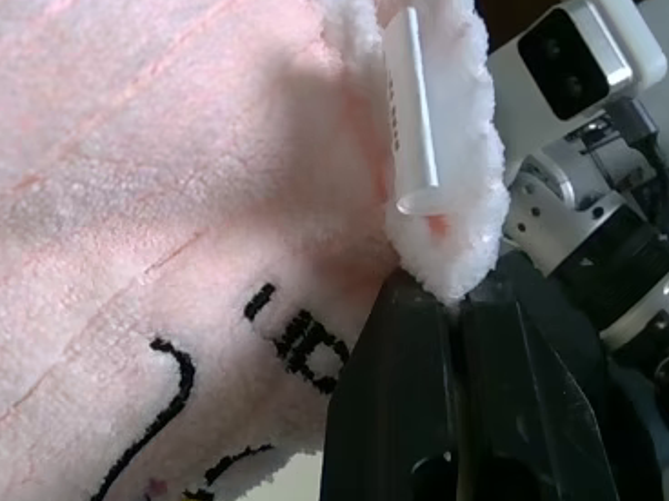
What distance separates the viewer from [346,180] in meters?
0.107

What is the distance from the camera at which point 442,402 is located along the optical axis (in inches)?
3.11

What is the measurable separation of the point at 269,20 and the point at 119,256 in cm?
4.0

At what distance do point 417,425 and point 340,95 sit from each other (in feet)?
0.175

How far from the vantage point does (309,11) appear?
4.18 inches

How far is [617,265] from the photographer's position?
1.116ft

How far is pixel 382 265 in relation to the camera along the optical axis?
10.6 cm

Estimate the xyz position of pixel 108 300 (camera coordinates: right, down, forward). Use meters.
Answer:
(-0.028, 0.006, 0.091)

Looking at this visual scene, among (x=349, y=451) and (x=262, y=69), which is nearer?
(x=349, y=451)

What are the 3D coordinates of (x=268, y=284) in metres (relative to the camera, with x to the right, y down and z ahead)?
(-0.009, 0.005, 0.100)

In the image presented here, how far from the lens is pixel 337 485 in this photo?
7.2 cm

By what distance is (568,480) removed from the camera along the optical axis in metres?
0.071

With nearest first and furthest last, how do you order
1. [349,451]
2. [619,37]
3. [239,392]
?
[349,451] → [239,392] → [619,37]

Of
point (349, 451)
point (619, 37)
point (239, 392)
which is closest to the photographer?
point (349, 451)

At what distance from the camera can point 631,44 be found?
26.0 centimetres

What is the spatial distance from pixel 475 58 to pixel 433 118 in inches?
0.47

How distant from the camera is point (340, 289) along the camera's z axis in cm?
10.5

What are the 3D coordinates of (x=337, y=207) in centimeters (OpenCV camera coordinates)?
(0.0, -0.6, 10.5)

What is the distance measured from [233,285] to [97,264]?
0.018m

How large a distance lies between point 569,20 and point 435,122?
0.192 m

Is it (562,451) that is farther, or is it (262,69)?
(262,69)

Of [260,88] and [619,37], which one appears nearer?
[260,88]
